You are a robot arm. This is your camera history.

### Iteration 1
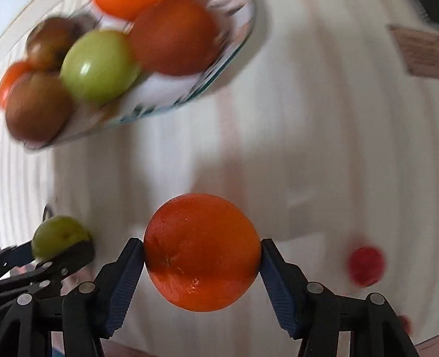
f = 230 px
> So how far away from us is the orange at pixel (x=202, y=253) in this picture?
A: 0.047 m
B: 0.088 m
B: 0.088 m
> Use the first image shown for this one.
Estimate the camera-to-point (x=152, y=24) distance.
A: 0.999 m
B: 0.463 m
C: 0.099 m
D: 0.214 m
C: 0.099 m
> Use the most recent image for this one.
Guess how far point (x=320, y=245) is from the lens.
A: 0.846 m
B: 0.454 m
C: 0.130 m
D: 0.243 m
C: 0.130 m

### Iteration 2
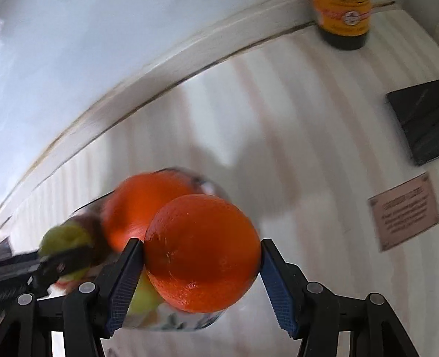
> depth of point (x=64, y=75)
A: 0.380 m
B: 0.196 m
B: 0.196 m
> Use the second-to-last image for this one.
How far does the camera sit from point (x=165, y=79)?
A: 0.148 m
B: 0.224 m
A: 0.148 m

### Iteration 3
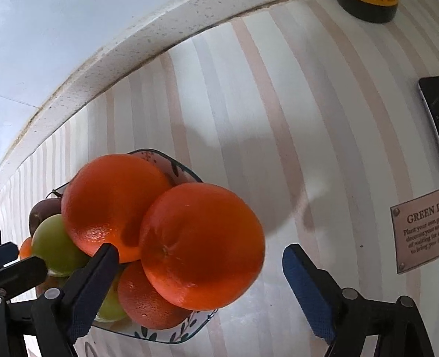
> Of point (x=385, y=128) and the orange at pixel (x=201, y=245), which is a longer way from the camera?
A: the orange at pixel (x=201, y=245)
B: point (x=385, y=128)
B: point (x=385, y=128)

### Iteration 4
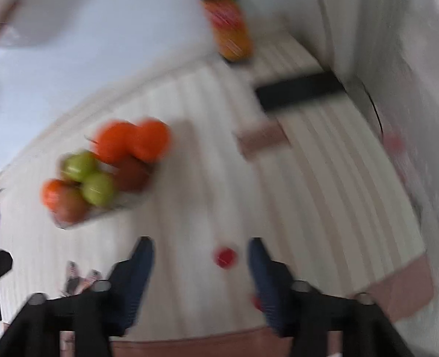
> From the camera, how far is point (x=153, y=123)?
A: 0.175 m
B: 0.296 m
B: 0.296 m
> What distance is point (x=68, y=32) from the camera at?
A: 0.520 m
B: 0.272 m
B: 0.272 m
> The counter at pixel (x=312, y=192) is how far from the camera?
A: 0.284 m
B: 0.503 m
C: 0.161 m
A: 0.284 m
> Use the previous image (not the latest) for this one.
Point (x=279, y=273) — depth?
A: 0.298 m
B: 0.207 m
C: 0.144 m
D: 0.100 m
C: 0.144 m
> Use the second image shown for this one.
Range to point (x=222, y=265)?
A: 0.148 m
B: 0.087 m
B: 0.087 m
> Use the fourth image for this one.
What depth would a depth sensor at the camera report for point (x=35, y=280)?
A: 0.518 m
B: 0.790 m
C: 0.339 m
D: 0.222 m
C: 0.339 m
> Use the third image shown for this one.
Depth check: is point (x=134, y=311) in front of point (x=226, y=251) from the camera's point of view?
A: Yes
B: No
B: No
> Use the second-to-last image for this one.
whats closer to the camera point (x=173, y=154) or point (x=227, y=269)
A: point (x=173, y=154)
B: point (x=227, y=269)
B: point (x=227, y=269)
